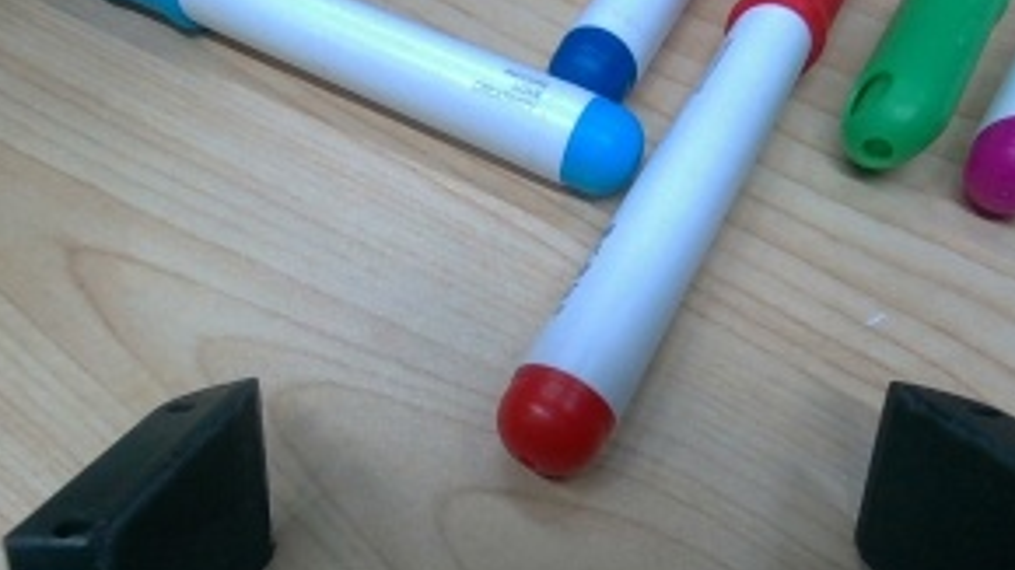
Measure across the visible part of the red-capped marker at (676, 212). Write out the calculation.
Real size ≈ 1.5 cm
Edge pixels: (631, 185), (715, 235)
Apparent size = √((715 - 631)² + (235 - 185)²) = 98 px
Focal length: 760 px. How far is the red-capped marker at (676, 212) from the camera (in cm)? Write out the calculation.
Distance = focal length · real size / apparent size = 760 · 1.5 / 98 = 11.6 cm
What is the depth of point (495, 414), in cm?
11.1
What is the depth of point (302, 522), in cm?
10.4
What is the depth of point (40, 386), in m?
0.11
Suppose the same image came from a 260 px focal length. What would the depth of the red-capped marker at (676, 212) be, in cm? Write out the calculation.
Distance = focal length · real size / apparent size = 260 · 1.5 / 98 = 4.0 cm
